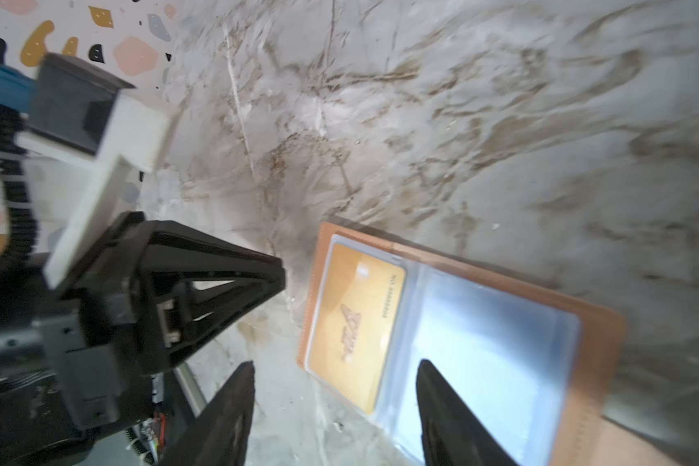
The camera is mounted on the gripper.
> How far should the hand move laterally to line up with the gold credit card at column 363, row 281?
right by 0.017 m
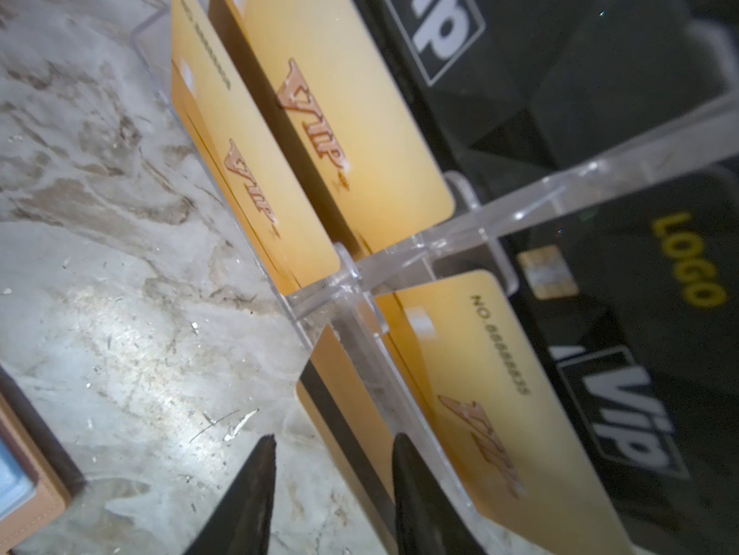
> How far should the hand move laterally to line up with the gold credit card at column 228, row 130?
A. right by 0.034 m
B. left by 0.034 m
B
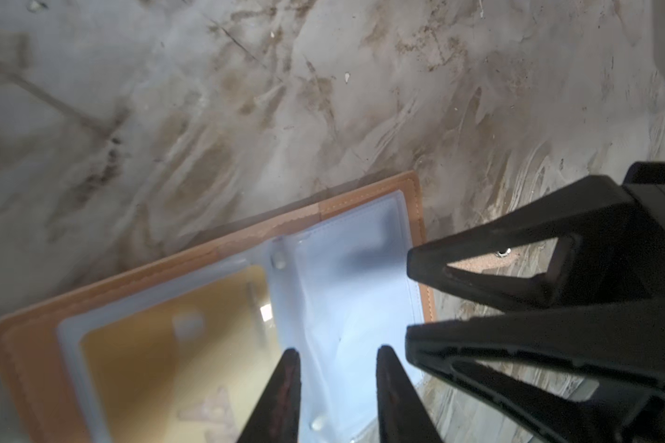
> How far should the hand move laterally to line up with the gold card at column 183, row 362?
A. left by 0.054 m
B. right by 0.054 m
A
